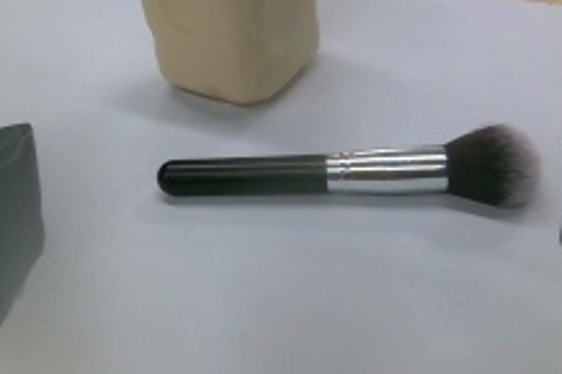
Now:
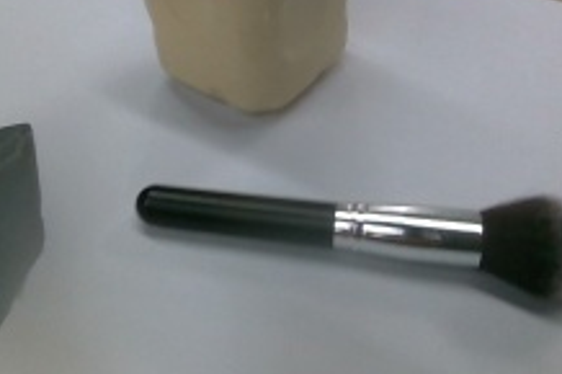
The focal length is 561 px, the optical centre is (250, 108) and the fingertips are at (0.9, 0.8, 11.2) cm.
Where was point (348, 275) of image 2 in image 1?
[343, 212]
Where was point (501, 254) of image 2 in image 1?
[464, 172]
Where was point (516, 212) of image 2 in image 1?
[472, 138]
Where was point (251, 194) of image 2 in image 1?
[255, 157]
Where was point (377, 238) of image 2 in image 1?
[363, 176]
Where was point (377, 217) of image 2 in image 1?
[361, 160]
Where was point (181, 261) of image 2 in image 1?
[201, 219]
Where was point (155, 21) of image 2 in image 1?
[156, 34]
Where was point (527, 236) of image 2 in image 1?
[482, 152]
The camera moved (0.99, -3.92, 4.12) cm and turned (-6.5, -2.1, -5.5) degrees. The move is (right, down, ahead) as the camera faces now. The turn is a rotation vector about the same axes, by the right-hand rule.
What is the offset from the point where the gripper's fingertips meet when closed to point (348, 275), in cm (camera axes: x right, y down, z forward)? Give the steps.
Match in image 1: (343, 212)
Lens distortion: small
Corrected for the turn = (343, 212) rotated by (6.5, 2.1, 5.5) degrees = (355, 157)
Parallax in y = 157 - 275 = -118 px
Pixels from centre = 157 - 108 = 49 px
Depth = (focal length × move down - pixels from centre × move ahead) / parallax = (561 × (-3.92) - 49 × 4.12) / (-118) = (-2199.12 - 201.88) / (-118) = -2401 / (-118) = 20.3 cm
Right of the camera = (x - centre x) × depth / focal length = (348 - 250) × 20.3 / 561 = 3.5 cm
Down from the camera = (y - centre y) × depth / focal length = (275 - 108) × 20.3 / 561 = 6.0 cm
From the fingertips = (right, down, depth) - fingertips = (3.5, 6.0, 20.3) - (0.9, 0.8, 11.2) = (2.6, 5.2, 9.1) cm
Between the fingers? no
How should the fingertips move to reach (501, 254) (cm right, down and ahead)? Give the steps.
Match in image 1: (464, 172)
Lens distortion: small
Corrected for the turn = (464, 172) rotated by (6.5, 2.1, 5.5) degrees = (482, 130)
Parallax in y = 130 - 254 = -124 px
Pixels from centre = 130 - 108 = 22 px
Depth = (focal length × move down - pixels from centre × move ahead) / parallax = (561 × (-3.92) - 22 × 4.12) / (-124) = (-2199.12 - 90.64) / (-124) = -2289.76 / (-124) = 18.5 cm
Right of the camera = (x - centre x) × depth / focal length = (501 - 250) × 18.5 / 561 = 8.3 cm
Down from the camera = (y - centre y) × depth / focal length = (254 - 108) × 18.5 / 561 = 4.8 cm
From the fingertips = (right, down, depth) - fingertips = (8.3, 4.8, 18.5) - (0.9, 0.8, 11.2) = (7.4, 4.0, 7.3) cm
Between the fingers? no
